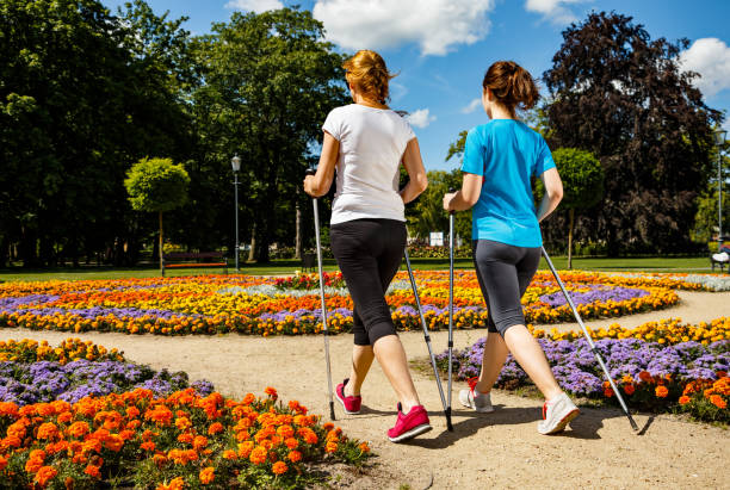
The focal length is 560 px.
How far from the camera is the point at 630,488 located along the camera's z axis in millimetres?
2377

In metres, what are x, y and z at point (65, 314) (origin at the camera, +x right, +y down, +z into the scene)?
(-4.15, 0.96, 7.77)

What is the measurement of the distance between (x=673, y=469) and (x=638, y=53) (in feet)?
119

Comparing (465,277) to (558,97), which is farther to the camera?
(558,97)

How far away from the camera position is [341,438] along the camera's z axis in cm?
271

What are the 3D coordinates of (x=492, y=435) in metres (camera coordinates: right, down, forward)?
(0.69, 1.03, 3.04)

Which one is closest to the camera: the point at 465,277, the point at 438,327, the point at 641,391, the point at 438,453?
the point at 438,453

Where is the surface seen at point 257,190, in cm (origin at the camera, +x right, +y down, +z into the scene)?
(-611, -310, 3180)

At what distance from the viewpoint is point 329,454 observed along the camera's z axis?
2637mm

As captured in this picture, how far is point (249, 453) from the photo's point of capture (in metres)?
2.38

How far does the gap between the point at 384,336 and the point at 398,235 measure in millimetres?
535

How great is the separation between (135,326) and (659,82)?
3415 cm

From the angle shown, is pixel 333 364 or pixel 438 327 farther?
pixel 438 327

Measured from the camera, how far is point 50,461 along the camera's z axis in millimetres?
2393

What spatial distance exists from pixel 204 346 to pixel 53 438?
365 cm

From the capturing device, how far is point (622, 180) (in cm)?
3338

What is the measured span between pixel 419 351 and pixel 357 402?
7.83ft

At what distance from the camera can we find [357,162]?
289 cm

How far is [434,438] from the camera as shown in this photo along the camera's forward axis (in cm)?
303

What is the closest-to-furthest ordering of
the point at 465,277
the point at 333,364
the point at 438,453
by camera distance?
the point at 438,453, the point at 333,364, the point at 465,277

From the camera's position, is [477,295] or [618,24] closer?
[477,295]

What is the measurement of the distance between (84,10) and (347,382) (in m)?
28.9

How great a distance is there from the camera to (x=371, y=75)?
2916 millimetres
